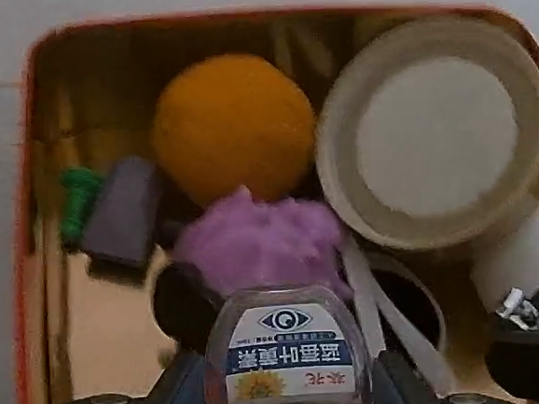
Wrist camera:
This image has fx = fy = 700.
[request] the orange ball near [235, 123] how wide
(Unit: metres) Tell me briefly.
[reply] The orange ball near [235, 123] measures 0.052 metres across.
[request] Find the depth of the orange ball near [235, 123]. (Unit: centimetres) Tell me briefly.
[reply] The orange ball near [235, 123] appears at a camera distance of 21.2 centimetres.
